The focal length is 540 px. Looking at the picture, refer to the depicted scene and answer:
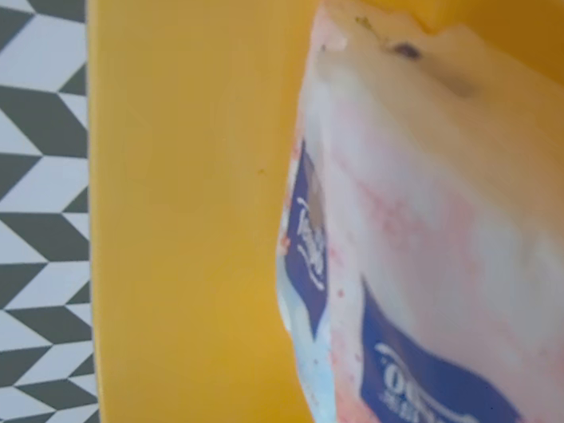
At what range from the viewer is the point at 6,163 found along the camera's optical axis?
205mm

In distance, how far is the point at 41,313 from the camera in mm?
247

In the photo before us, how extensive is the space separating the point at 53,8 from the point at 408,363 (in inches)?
5.67

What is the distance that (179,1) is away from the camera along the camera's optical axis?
112mm

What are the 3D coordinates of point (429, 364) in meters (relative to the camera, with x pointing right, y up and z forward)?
(0.020, -0.020, 0.071)

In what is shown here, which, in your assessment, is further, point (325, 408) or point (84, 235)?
point (84, 235)

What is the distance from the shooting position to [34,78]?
190 mm

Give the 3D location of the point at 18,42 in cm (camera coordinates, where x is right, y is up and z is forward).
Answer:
(-6.4, 4.0, 18.3)

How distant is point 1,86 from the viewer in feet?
0.62

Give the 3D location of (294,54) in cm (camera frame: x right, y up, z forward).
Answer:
(0.4, 2.8, 11.6)

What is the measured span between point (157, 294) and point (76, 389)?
0.17 meters

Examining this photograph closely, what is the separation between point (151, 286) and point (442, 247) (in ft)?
0.28

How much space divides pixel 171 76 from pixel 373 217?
0.06 meters

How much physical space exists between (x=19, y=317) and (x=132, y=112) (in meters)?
0.15

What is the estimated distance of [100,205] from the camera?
12.8cm

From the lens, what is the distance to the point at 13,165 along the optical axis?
0.21 metres

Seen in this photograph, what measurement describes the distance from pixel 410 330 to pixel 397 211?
0.02 metres

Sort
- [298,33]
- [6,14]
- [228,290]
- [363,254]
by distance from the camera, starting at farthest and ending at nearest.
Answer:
[6,14]
[228,290]
[298,33]
[363,254]

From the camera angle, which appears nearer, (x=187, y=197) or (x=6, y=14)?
(x=187, y=197)

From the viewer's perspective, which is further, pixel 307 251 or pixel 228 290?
pixel 228 290

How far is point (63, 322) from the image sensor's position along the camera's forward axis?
25.3 cm

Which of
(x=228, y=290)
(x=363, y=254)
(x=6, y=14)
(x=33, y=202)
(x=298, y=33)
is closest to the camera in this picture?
(x=363, y=254)

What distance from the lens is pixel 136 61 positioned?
0.12 meters
